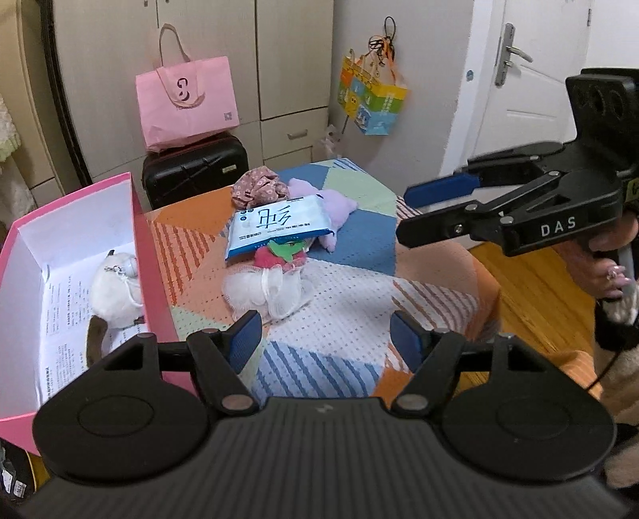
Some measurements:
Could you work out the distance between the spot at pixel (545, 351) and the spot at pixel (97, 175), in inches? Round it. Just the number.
74
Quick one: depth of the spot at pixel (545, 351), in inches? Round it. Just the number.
37
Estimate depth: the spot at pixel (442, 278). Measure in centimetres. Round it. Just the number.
36
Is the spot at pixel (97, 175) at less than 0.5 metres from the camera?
No
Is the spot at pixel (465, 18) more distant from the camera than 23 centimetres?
Yes
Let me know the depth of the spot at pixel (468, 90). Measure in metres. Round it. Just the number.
0.70
